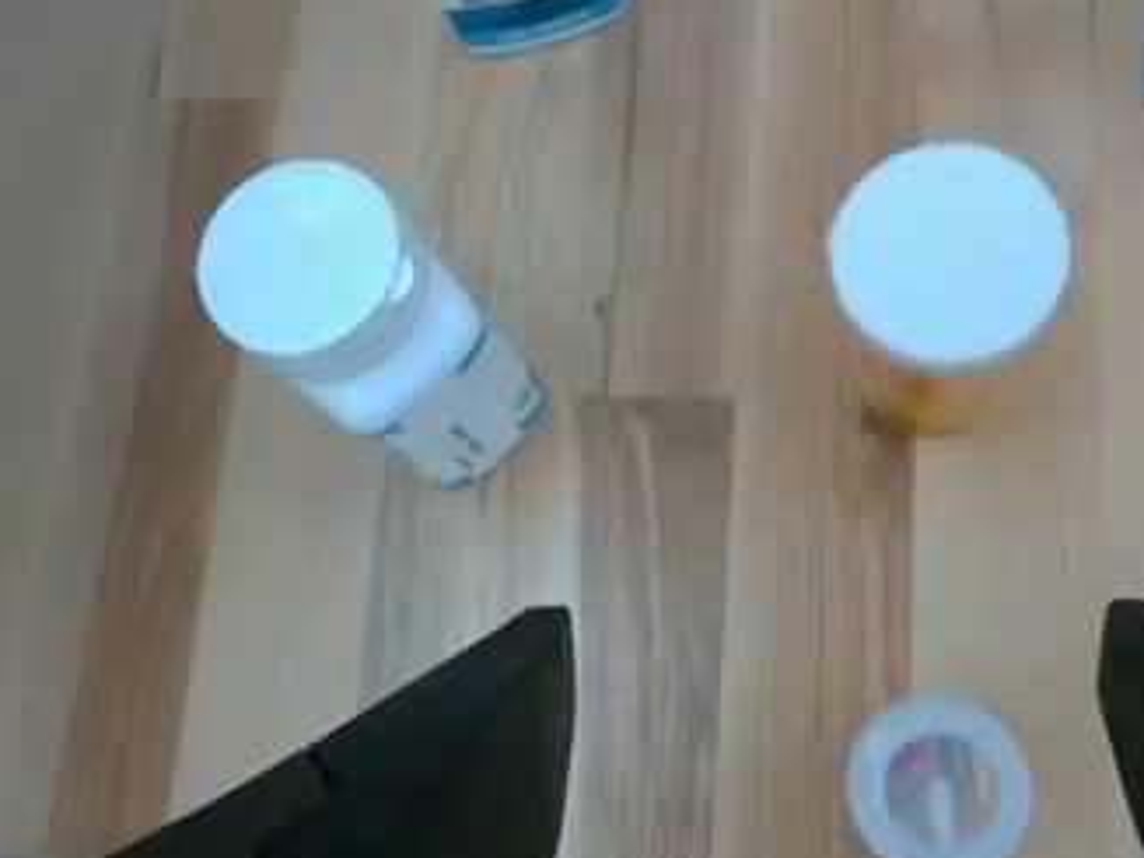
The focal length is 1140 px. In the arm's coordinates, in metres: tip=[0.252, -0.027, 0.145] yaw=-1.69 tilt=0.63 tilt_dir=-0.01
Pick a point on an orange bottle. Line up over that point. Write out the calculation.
Orange bottle: pixel (942, 267)
Where the gripper would land: (837, 734)
Error right in the picture ~ 0.022 m
Error up in the picture ~ 0.082 m
Picture right, in the arm's axes = (cos(yaw), sin(yaw)) = (cos(-1.69), sin(-1.69)) = (-0.119, -0.993)
Picture up, in the arm's axes = (-sin(yaw), cos(yaw)) = (0.993, -0.119)
Move = error right * picture right + error up * picture up = 0.022 * (-0.119, -0.993) + 0.082 * (0.993, -0.119) = (0.079, -0.032) m
Goal = tip + move = (0.252, -0.027) + (0.079, -0.032) = (0.331, -0.059) m
Distance to move = sqrt(0.079**2 + (-0.032)**2) = 0.085 m
Lined up before the move (within 0.02 m)? 0.085 >= 0.02, so no
